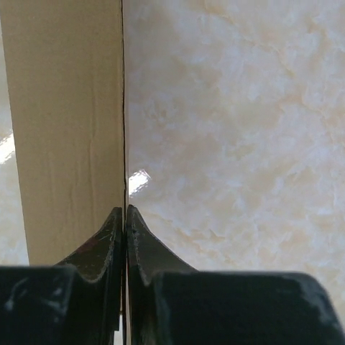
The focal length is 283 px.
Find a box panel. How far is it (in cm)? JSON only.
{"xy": [65, 129], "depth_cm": 15.1}
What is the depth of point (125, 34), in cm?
31.5
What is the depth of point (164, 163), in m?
0.353
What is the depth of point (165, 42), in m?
0.319
